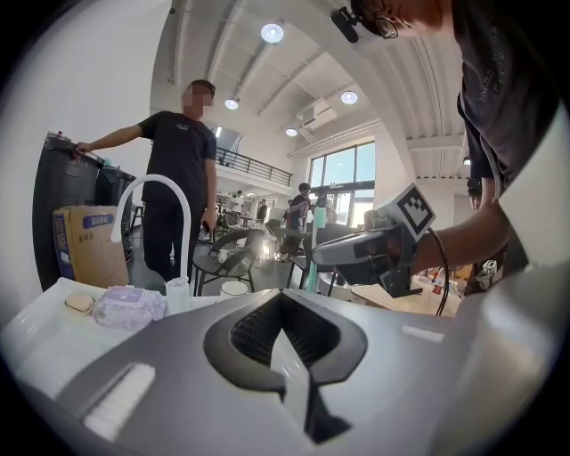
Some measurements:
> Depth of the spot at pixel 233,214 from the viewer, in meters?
3.060m
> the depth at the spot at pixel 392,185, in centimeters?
336.0cm
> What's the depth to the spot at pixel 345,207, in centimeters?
509.2cm
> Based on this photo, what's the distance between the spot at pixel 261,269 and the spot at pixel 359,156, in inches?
220.3in
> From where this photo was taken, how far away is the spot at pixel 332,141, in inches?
203.0in
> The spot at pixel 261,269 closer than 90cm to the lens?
nope
